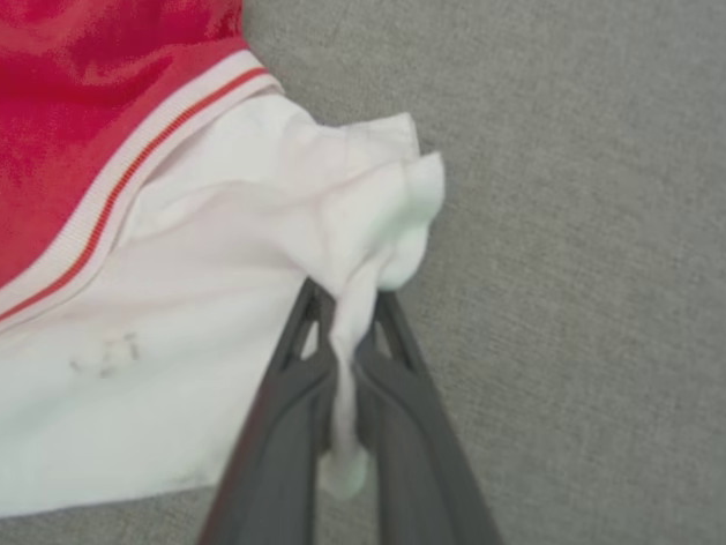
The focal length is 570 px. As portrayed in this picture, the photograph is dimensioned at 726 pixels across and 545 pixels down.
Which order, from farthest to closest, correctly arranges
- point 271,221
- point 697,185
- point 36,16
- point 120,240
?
point 697,185
point 36,16
point 120,240
point 271,221

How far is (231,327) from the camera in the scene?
122 mm

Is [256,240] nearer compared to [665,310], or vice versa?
[256,240]

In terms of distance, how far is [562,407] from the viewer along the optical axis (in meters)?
0.177

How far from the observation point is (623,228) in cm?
19.7

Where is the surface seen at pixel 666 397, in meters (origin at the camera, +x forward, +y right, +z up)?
(0.182, 0.096, -0.040)

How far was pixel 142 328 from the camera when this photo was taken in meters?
0.123

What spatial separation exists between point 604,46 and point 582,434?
14.6 cm

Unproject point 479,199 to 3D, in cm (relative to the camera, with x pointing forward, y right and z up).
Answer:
(19.1, 3.9, 2.5)

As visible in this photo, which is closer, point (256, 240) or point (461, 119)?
point (256, 240)

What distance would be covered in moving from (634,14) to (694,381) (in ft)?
0.478

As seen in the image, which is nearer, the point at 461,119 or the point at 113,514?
the point at 113,514

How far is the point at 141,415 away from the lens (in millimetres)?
125

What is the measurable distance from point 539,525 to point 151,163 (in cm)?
15.2

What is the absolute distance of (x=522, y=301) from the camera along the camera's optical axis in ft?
0.603

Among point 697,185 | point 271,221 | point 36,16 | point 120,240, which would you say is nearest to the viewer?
point 271,221

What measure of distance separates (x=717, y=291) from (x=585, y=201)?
5.4 centimetres

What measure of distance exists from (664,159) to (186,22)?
0.567 feet

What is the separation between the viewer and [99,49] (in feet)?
0.520

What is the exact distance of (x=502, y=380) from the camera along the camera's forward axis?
176mm

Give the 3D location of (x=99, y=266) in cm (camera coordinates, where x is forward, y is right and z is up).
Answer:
(14.3, -6.8, 0.2)

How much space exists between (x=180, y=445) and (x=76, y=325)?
3.6 cm

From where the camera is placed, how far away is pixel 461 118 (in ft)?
0.650
